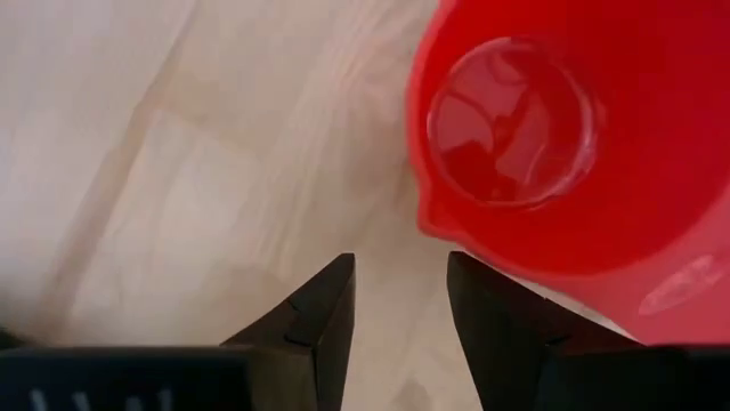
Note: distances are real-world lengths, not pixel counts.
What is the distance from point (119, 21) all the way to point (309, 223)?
0.338 feet

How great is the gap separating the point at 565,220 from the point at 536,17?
2.71 inches

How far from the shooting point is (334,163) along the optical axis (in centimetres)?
14.3

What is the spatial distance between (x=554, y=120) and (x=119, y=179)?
16.6 cm

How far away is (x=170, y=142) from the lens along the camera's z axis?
0.465 feet

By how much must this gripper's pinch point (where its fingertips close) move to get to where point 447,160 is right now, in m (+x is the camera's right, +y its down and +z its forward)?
(0.018, -0.037, 0.023)

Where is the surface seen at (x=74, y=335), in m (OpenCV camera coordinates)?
(-0.122, 0.052, 0.152)

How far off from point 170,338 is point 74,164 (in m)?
0.079

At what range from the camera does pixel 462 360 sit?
154mm

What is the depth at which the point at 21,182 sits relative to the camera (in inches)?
5.66

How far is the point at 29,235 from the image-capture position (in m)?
0.147

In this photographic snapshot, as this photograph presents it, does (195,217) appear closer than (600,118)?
No

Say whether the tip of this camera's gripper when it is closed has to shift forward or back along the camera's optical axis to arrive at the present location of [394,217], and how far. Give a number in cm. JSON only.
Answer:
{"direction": "forward", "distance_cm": 3.7}

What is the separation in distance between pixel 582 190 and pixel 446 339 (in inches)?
3.07

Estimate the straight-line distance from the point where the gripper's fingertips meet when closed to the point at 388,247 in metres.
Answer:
0.038

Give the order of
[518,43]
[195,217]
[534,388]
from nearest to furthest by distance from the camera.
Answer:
[534,388] → [518,43] → [195,217]

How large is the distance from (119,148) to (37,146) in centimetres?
3.2

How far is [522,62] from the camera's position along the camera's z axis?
126mm

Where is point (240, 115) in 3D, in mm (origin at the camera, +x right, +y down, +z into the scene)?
(-49, -36, 141)

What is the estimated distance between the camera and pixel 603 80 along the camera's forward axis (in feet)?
0.399

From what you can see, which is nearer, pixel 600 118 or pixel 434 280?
pixel 600 118

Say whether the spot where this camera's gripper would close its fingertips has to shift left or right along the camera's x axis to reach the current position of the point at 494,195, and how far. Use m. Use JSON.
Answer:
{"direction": "right", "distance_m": 0.036}

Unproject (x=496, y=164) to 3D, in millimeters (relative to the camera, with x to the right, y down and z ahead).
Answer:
(46, -16, 133)

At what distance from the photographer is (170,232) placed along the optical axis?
0.147 meters

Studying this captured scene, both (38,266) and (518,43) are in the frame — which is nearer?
(518,43)

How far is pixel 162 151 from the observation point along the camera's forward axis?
14.2 cm

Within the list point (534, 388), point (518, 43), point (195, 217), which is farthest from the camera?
point (195, 217)
